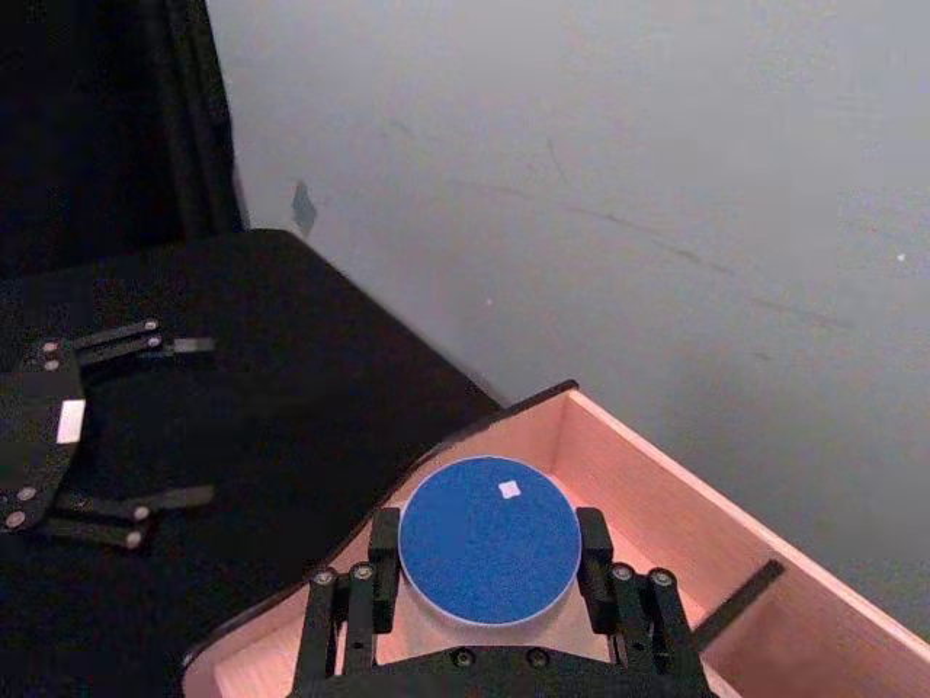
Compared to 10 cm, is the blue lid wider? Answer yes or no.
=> no
